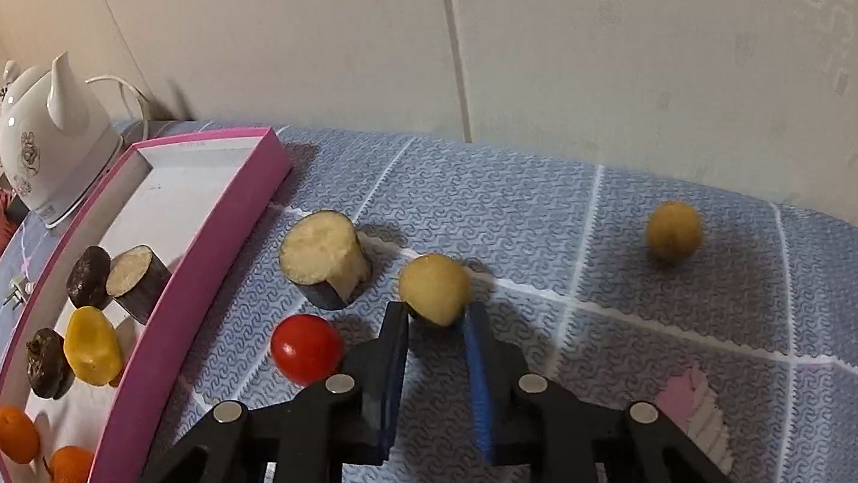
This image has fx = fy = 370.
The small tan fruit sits 0.12 m from the camera.
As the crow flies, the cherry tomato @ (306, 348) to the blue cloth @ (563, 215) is 0.12 m.
